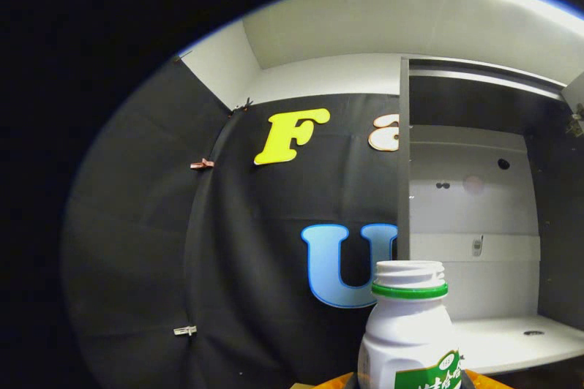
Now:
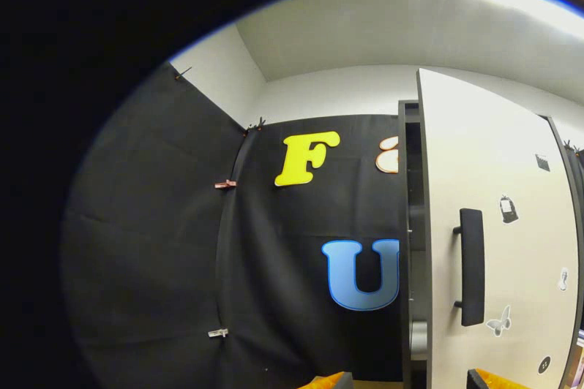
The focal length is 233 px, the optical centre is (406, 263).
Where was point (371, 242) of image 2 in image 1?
[359, 227]
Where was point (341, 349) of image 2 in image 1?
[320, 351]
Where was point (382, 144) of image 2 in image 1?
[376, 121]
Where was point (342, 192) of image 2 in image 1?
[328, 171]
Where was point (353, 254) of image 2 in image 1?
[337, 240]
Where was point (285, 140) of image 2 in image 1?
[271, 117]
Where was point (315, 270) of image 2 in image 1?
[293, 259]
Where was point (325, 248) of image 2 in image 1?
[305, 233]
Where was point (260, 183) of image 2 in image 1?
[238, 163]
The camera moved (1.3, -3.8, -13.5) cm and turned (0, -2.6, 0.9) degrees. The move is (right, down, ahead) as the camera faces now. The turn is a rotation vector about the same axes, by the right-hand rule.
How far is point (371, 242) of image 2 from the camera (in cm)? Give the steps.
In image 1: (359, 227)
Lens distortion: too large to triangulate
Estimated depth ≈ 84.5 cm
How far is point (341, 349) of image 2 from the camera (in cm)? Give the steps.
In image 1: (320, 351)
Lens distortion: too large to triangulate
Estimated depth ≈ 83.6 cm
